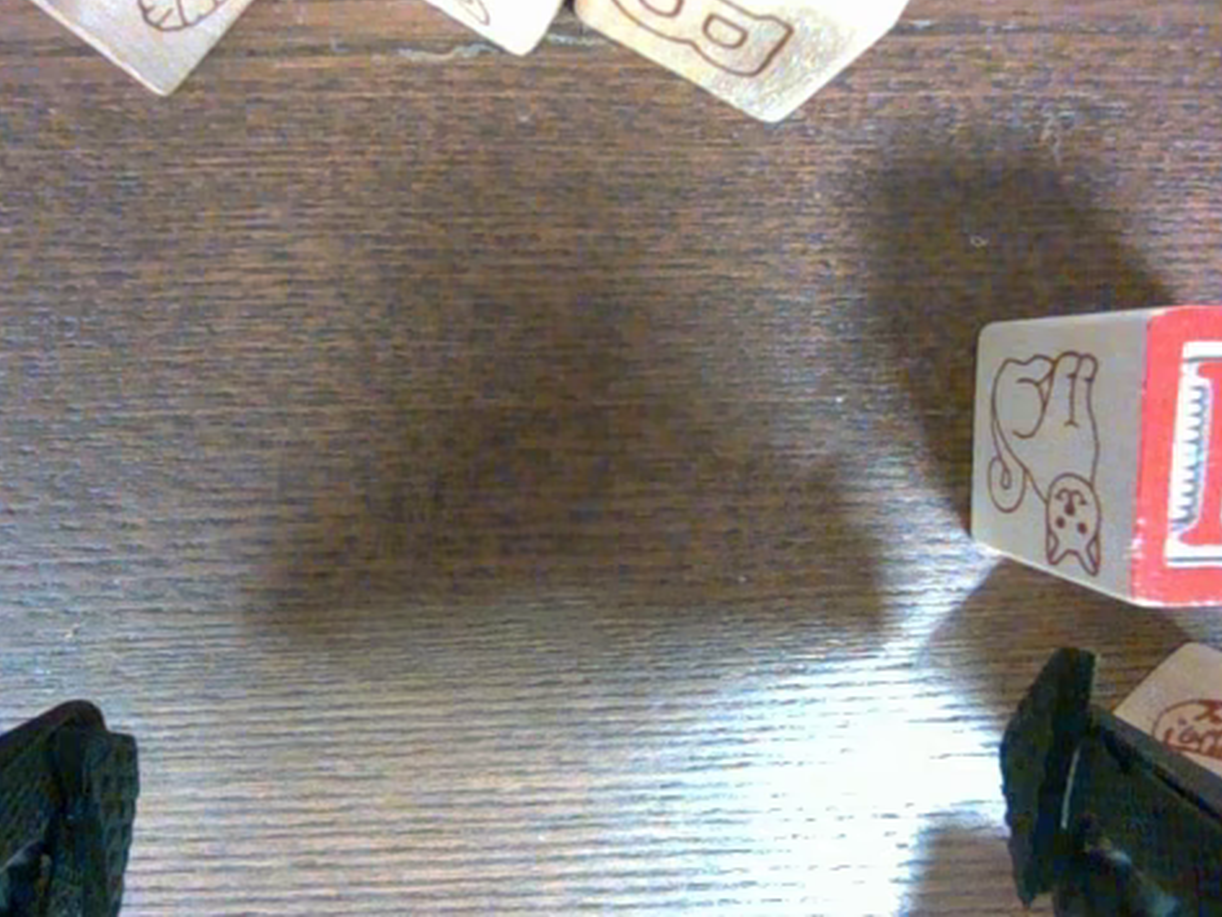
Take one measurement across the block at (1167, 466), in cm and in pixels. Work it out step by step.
Real span ~ 3.0 cm
Opposite edges: (1167, 309), (1167, 604)
Span in the image = 604 - 309 = 295 px
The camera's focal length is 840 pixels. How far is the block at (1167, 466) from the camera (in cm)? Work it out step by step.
Distance = focal length * real span / span in the image = 840 * 3.0 / 295 = 8.5 cm
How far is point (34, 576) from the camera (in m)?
0.113
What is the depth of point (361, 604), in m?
0.114
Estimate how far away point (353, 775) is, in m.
0.117
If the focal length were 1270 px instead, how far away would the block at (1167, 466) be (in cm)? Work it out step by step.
Distance = focal length * real span / span in the image = 1270 * 3.0 / 295 = 12.9 cm
